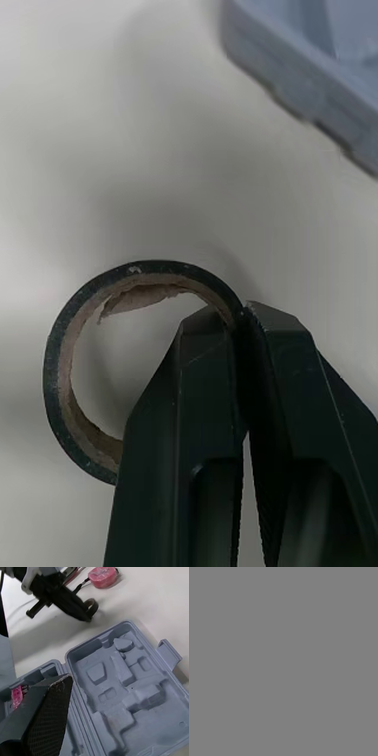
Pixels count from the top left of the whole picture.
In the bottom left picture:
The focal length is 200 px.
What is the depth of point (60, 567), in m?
0.287
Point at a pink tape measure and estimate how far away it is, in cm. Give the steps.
Location: (103, 575)
Edges: (92, 583), (115, 568)
Size in the image = sqrt((115 - 92)**2 + (583 - 568)**2) = 27 px
True size ~ 5.6 cm
Depth = focal length * true size / size in the image = 200 * 5.6 / 27 = 41.5 cm
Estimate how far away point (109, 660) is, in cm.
30.5
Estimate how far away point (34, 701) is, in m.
0.068
